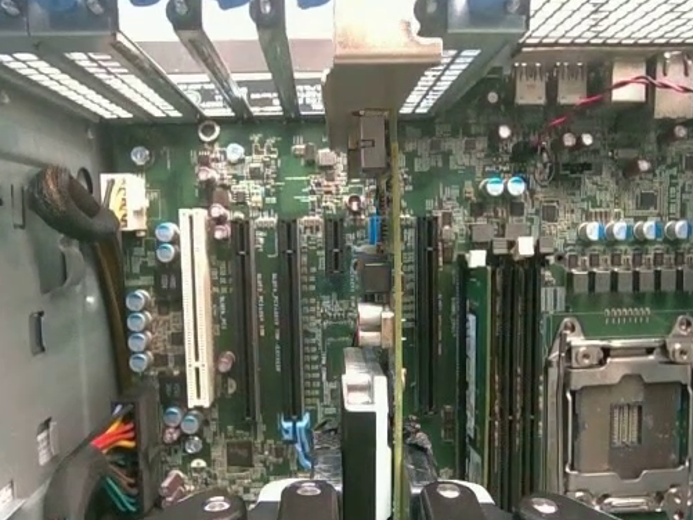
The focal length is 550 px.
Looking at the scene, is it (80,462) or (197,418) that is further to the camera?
(197,418)

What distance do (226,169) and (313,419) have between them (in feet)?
0.40

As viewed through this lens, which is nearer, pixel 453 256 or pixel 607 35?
pixel 607 35

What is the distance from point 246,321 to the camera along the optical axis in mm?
243

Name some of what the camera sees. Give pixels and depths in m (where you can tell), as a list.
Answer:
- silver end bracket (379,47)
- gpu (368,426)
- CPU socket (627,418): 0.254 m
- motherboard (262,162): 0.243 m

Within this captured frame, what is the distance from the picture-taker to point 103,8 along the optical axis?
0.13 metres

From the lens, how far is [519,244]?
232 millimetres

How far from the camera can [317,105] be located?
9.64 inches

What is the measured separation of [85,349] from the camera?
21.8 cm

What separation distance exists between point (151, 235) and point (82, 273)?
0.141 ft

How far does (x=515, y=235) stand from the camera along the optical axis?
0.810 ft

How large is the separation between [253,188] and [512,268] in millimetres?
120

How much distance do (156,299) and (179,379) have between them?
0.123ft

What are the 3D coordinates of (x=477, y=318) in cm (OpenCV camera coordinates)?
(5.5, 2.5, 22.8)

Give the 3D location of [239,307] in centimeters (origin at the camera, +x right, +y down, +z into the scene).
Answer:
(-4.8, 2.1, 24.2)

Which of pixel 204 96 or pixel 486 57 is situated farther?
pixel 204 96

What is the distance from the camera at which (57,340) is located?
0.649ft

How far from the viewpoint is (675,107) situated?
0.724ft
